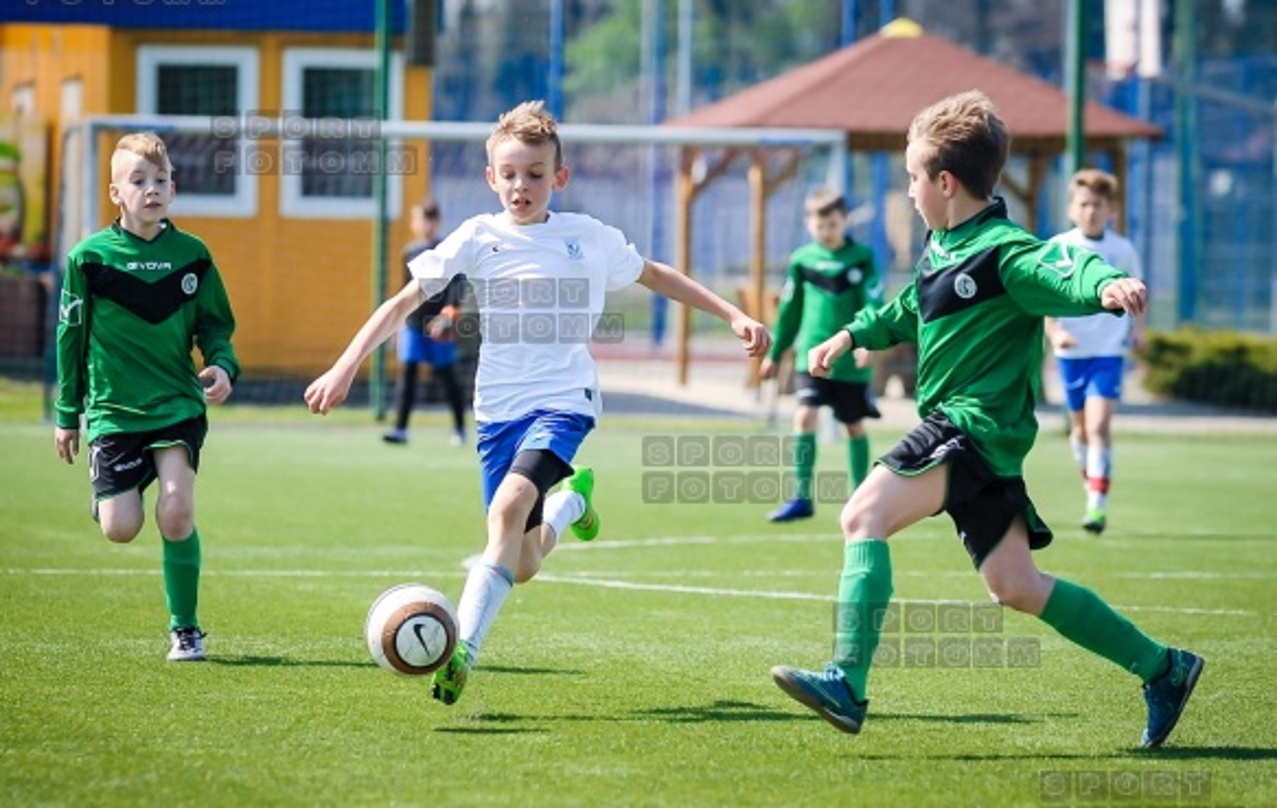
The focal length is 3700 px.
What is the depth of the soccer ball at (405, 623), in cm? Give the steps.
Edges: (410, 582), (410, 676)
Real span ≈ 28.5 cm
Span in pixels = 676 − 582 = 94 px
Depth = focal length × real span ÷ span in pixels = 3700 × 28.5 ÷ 94 = 1121.8 cm
